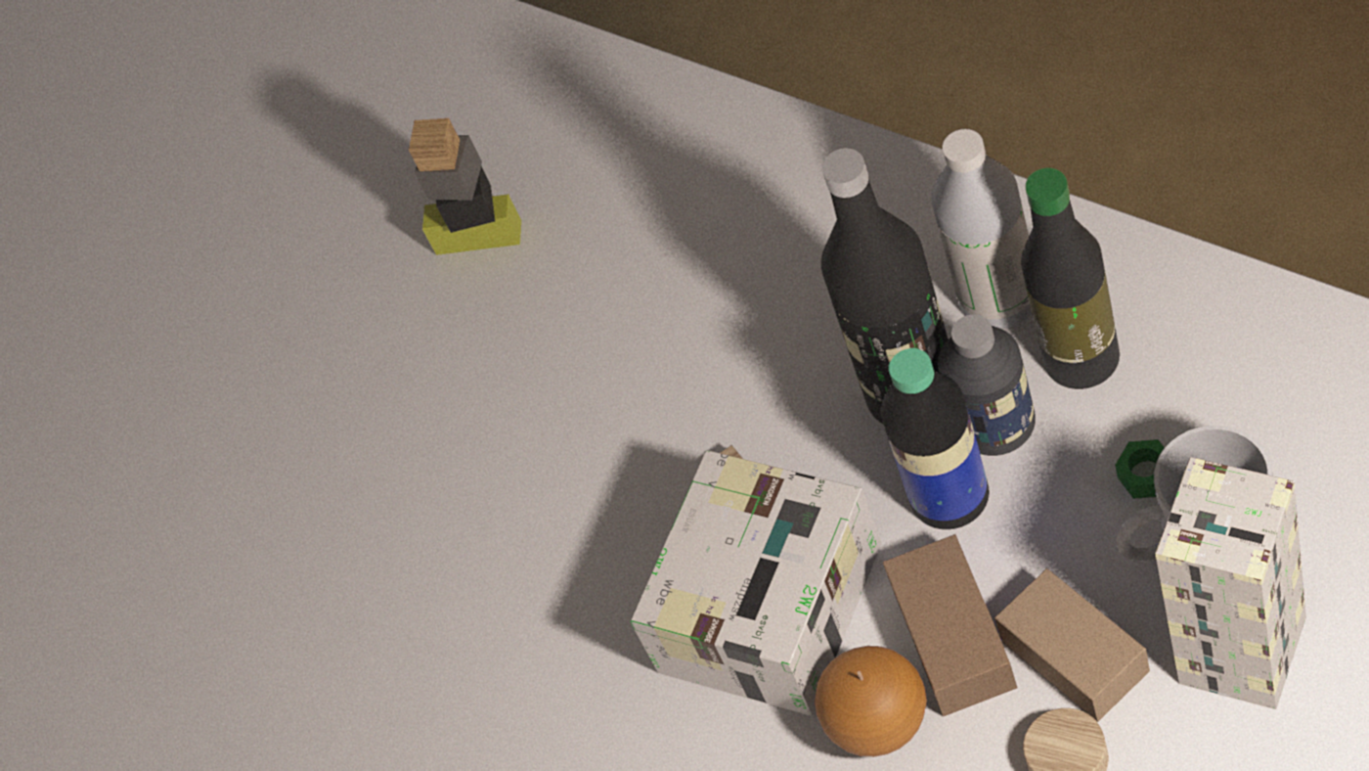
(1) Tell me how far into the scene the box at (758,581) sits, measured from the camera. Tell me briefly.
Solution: Roughly 1.96 metres from the viewpoint.
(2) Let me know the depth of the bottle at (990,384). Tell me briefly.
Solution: It's roughly 2.00 metres from the lens.
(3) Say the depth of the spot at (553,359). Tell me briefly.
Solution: Estimated at 2.22 metres.
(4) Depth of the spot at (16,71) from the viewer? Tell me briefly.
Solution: Looks like 2.54 metres.
